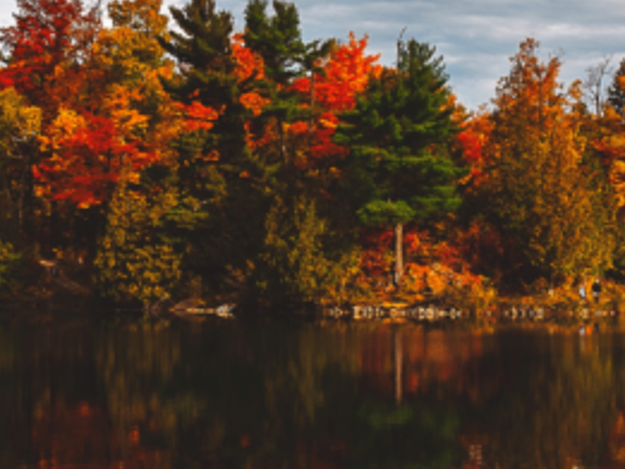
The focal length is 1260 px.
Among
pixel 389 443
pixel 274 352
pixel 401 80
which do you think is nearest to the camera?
pixel 389 443

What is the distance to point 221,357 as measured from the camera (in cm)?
3362

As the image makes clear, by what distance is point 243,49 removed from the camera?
5212 cm

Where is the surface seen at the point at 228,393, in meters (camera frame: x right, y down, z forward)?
(-1.65, 3.21, 26.22)

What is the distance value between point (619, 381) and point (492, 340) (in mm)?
11071

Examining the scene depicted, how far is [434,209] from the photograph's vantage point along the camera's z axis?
48.2m

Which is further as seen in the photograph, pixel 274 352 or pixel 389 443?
pixel 274 352

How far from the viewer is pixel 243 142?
51.9m

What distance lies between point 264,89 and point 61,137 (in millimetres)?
9460

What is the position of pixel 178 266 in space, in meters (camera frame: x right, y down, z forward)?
(-5.28, 1.26, 51.80)

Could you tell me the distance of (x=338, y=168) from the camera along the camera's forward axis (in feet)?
168

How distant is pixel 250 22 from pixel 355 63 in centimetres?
488

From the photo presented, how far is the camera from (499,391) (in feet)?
85.4

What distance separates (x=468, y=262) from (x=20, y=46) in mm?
28296

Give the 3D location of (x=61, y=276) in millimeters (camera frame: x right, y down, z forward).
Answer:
(-10759, 1756, 56378)

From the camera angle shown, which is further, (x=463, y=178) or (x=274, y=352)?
(x=463, y=178)

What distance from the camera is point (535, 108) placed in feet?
163

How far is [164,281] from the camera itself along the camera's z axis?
2043 inches

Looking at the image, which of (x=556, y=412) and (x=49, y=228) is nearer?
(x=556, y=412)

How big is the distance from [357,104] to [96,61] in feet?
61.0

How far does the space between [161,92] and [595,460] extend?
3887 cm

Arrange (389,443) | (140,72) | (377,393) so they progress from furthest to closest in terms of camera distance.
(140,72), (377,393), (389,443)

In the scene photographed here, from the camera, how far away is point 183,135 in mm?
51659
